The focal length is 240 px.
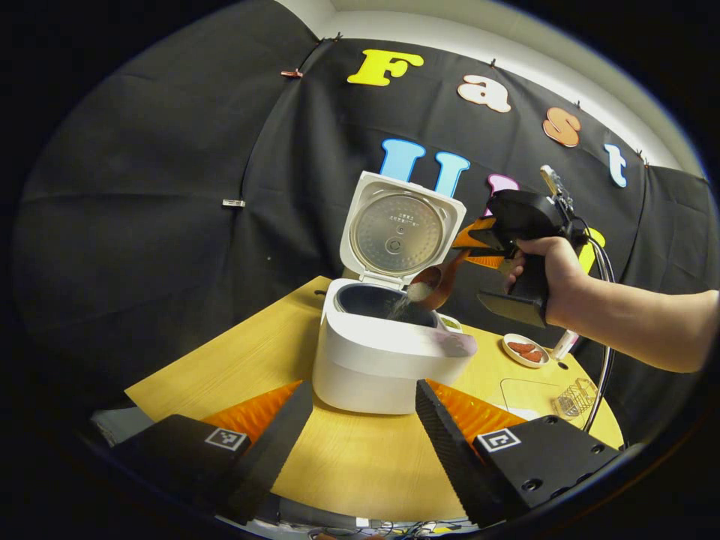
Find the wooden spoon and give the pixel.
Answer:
[433, 285]

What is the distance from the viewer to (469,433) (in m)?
0.07

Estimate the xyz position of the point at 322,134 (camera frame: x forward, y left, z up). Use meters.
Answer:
(0.755, 0.141, 0.574)

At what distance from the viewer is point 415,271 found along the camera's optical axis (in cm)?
52.8

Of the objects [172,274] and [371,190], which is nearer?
[371,190]

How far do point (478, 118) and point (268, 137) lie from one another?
2.657ft

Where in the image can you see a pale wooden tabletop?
(360, 465)

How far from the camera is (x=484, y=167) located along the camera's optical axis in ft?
2.27

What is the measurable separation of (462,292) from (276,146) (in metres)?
0.94

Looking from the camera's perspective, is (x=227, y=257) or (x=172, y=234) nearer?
(x=172, y=234)

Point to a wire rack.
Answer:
(574,397)

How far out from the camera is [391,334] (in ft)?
0.94

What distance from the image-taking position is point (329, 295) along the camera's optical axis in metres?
0.42

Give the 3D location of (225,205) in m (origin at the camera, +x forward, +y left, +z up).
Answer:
(0.746, 0.489, 0.267)

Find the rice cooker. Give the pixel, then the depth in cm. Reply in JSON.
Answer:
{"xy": [379, 360], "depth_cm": 26.7}

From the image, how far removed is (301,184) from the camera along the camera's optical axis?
0.81 meters

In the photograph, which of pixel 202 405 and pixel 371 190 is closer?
pixel 202 405

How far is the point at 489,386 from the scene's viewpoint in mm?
442

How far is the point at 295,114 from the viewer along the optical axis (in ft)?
2.44

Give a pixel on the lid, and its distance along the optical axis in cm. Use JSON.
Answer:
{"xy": [401, 229], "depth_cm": 49.4}

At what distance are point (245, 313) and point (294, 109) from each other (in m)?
0.98

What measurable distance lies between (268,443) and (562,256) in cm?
26.8
